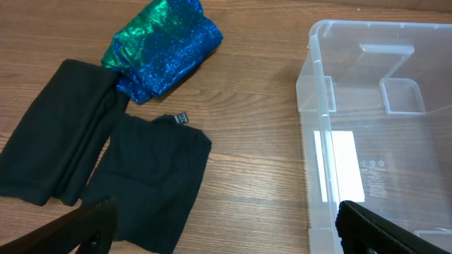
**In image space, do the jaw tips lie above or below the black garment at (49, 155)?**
below

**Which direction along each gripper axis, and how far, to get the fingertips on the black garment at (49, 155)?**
left by 268 millimetres, down by 117 millimetres, forward by 218 millimetres

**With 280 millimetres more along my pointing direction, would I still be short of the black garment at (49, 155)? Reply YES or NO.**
NO

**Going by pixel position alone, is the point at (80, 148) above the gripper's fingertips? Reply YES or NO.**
YES

